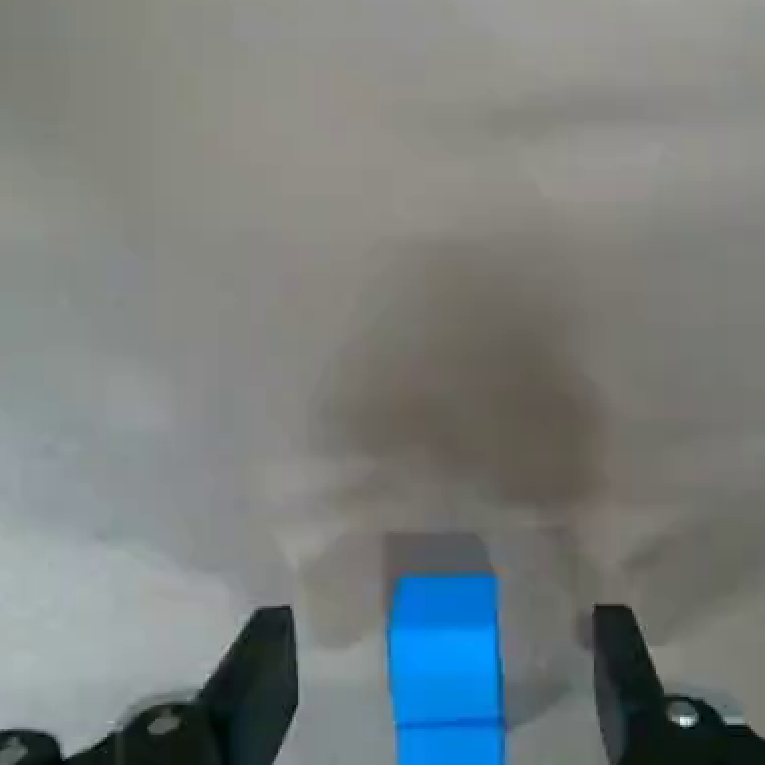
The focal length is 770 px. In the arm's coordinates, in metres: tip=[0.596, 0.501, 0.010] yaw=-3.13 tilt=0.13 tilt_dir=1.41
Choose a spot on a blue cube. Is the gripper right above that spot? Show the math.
Blue cube: pixel (446, 694)
Where the gripper would land: (449, 628)
Offset right in the picture ≈ 0.000 m
Offset up in the picture ≈ -0.001 m
Picture right, in the arm's axes = (cos(yaw), sin(yaw)) = (cos(-3.13), sin(-3.13)) = (-1.000, -0.012)
Picture up, in the arm's axes = (-sin(yaw), cos(yaw)) = (0.012, -1.000)
Move = offset right · picture right + offset up · picture up = 0.000 · (-1.000, -0.012) + (-0.001) · (0.012, -1.000) = (0.000, 0.001) m
New position = tip + move = (0.596, 0.501) + (0.000, 0.001) = (0.596, 0.502) m
Distance to move = √(0.000² + 0.001²) = 0.001 m
Lined up (within 0.02 m)? 0.001 < 0.02, so yes
